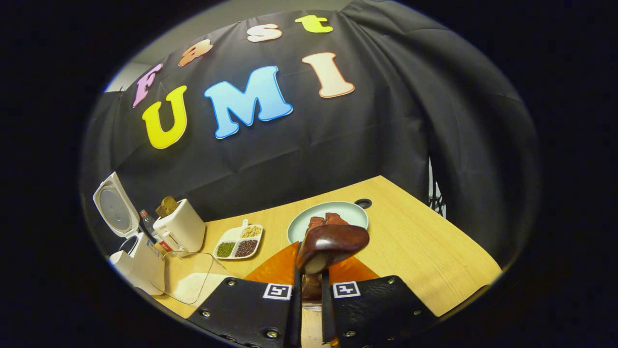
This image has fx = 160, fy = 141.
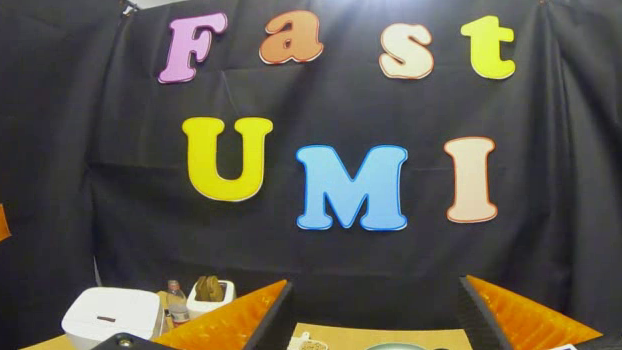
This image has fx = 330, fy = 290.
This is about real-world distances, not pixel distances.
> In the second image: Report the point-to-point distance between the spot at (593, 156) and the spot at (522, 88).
36.4 cm
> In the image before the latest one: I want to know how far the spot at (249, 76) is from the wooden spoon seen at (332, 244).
73.1 cm
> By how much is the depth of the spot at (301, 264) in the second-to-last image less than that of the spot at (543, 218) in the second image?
71.9 cm
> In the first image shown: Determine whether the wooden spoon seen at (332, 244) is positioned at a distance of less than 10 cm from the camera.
yep
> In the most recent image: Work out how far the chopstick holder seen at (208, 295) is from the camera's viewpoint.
78.7 cm
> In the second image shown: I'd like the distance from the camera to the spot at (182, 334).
9.7 cm
